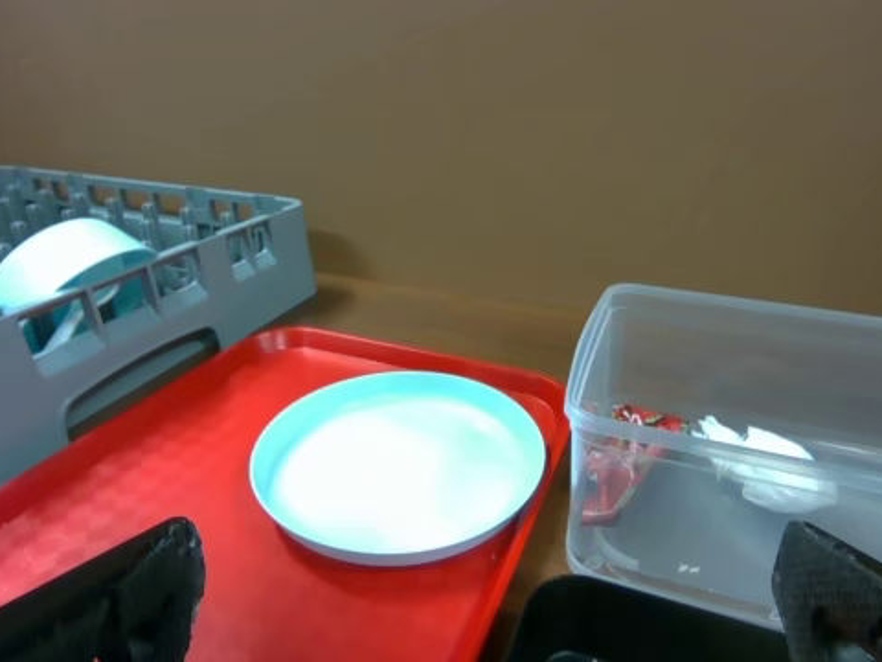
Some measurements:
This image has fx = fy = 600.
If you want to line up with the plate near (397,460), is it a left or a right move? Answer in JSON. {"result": "left"}
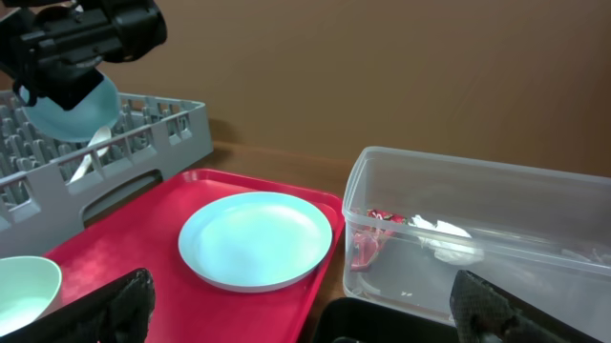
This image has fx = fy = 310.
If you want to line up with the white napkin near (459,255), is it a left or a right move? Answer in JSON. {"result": "right"}
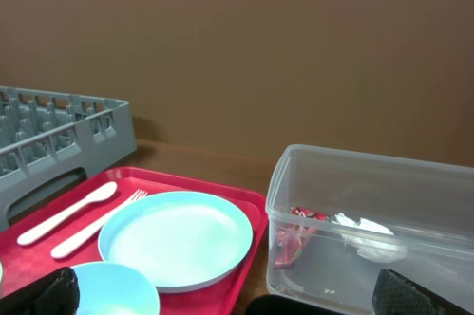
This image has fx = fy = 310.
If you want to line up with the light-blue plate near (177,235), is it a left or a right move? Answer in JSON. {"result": "left"}
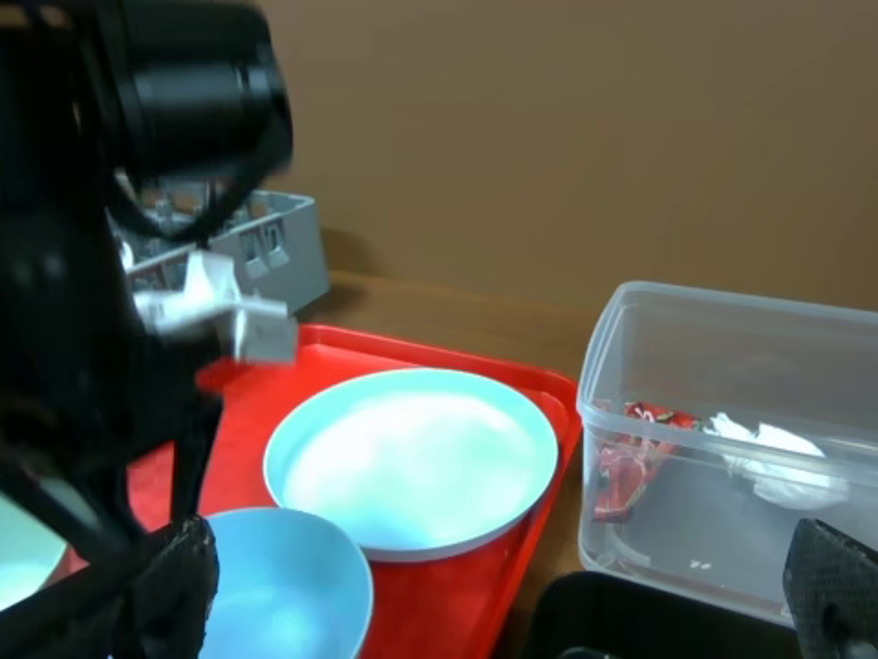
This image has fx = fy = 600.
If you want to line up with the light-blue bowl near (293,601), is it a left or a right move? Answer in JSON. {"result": "left"}
